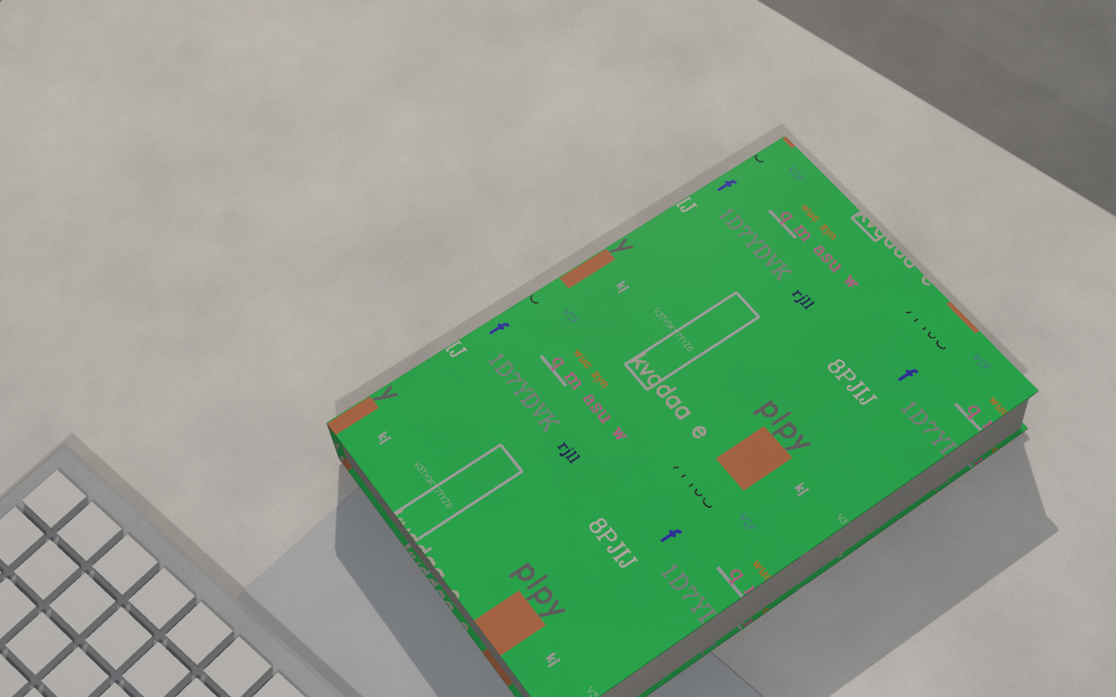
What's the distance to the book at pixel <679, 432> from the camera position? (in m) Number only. 0.663
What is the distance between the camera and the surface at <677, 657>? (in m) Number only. 0.639
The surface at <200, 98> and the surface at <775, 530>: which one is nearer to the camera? surface at <775, 530>
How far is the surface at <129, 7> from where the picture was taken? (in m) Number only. 0.817
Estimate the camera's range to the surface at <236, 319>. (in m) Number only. 0.733
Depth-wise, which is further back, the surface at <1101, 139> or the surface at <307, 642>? surface at <1101, 139>
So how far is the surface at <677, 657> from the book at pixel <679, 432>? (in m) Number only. 0.076
